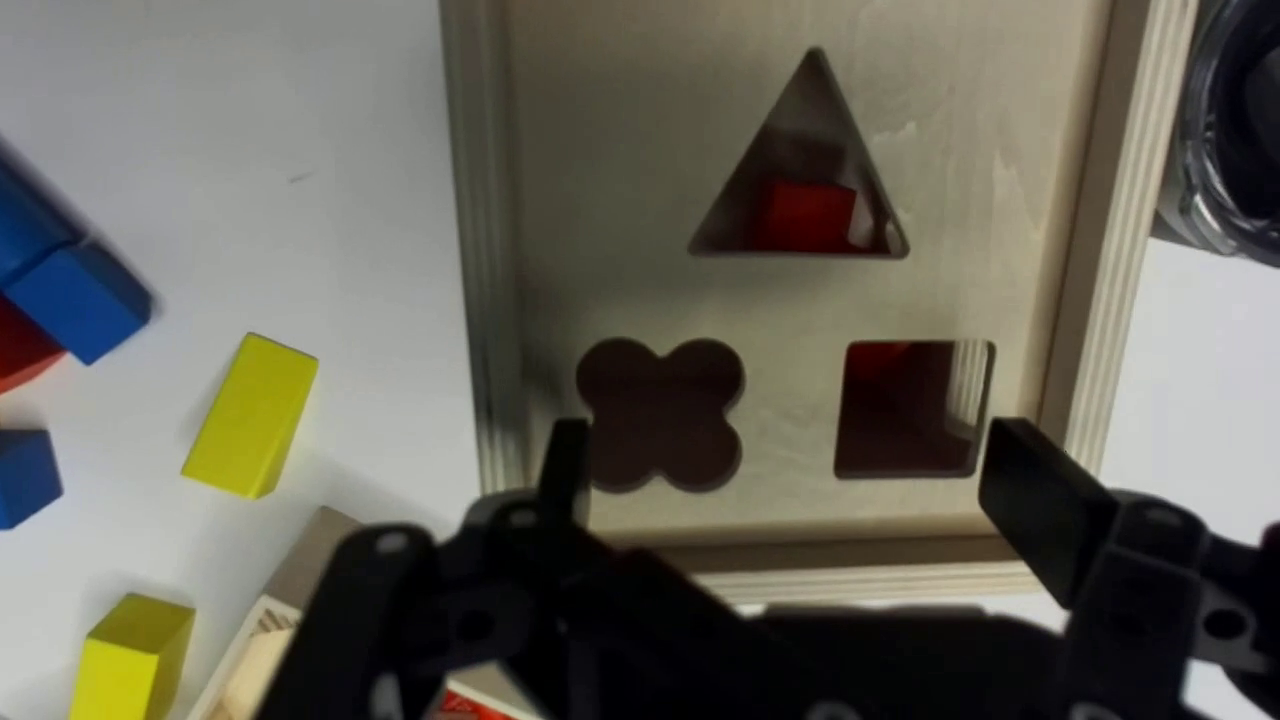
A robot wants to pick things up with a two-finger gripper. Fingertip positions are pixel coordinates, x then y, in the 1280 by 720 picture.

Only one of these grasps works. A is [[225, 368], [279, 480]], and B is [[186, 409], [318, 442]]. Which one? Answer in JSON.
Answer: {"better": "B", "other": "slips"}

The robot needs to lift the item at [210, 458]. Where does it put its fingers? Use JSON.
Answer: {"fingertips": [[188, 398], [320, 445]]}

